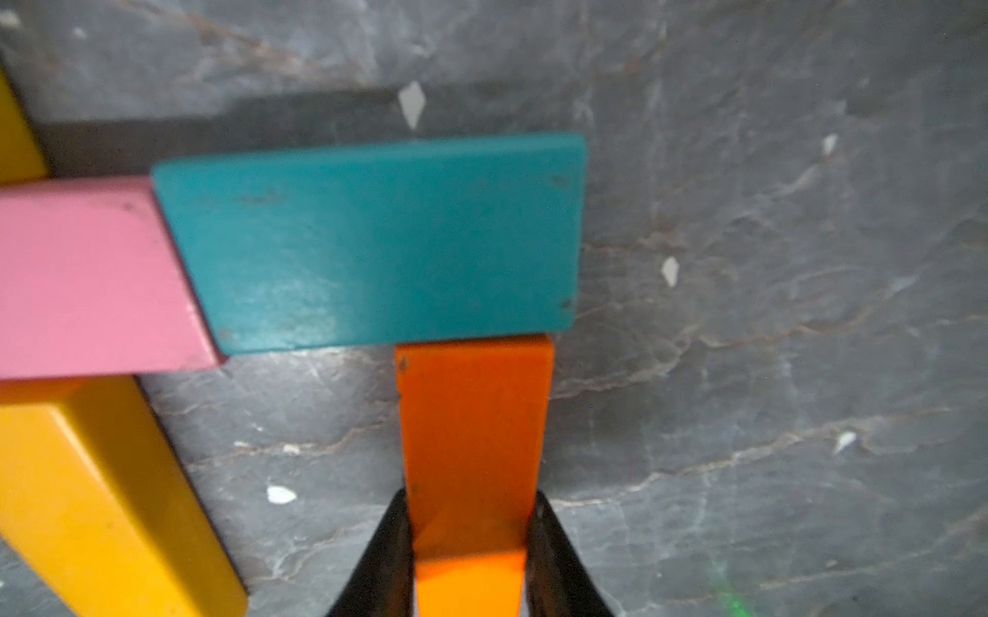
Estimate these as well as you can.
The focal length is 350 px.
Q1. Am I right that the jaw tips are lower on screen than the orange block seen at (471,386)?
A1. yes

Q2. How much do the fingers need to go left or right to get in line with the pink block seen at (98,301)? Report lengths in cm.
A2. left: 6.0 cm

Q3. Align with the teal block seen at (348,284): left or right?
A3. left

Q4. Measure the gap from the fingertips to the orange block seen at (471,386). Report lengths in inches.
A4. approximately 1.9 in

